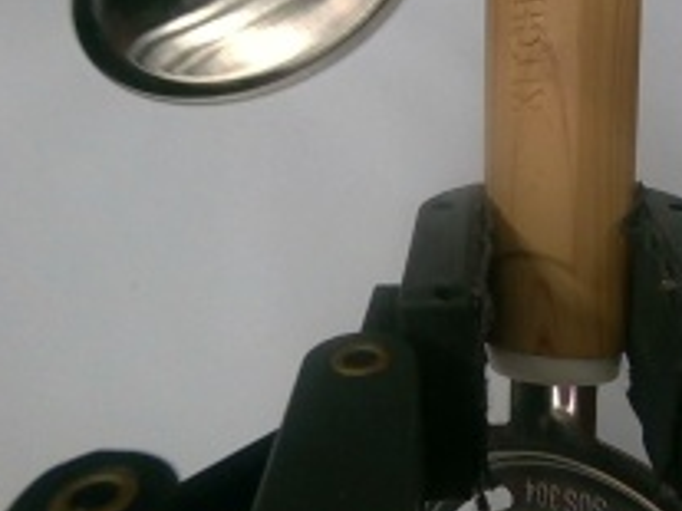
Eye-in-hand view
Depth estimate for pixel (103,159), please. Estimated at 27.3cm.
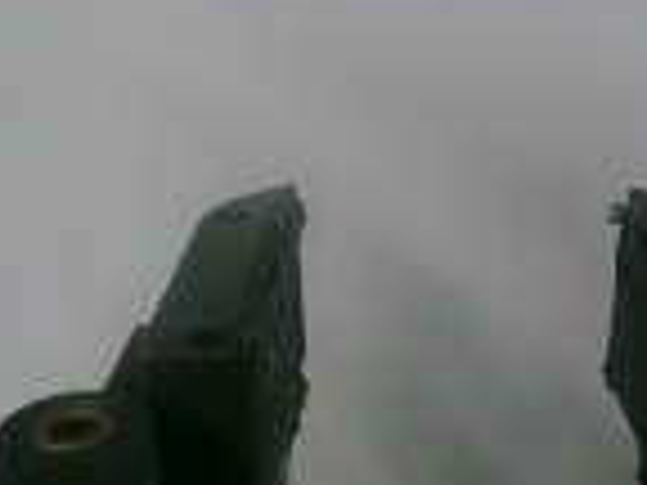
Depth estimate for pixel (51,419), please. Estimated at 7.2cm.
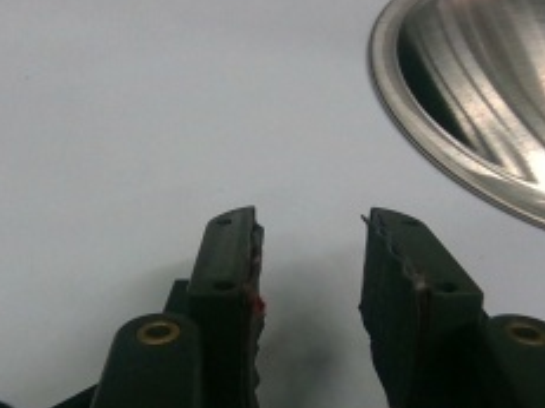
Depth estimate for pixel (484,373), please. Estimated at 6.0cm.
